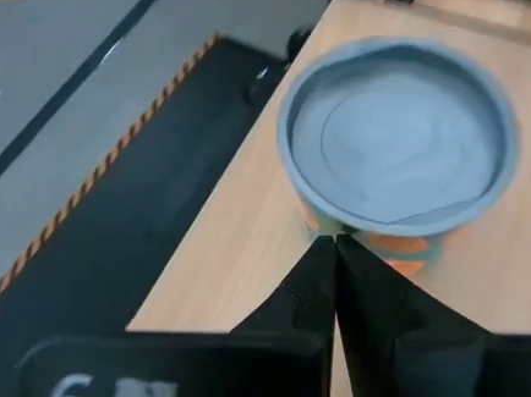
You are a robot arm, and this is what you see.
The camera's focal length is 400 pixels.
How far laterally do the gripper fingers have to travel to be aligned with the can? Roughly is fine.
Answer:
2 cm to the right
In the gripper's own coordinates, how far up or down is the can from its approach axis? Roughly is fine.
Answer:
3 cm up
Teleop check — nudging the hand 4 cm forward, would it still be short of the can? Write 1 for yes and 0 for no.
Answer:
0
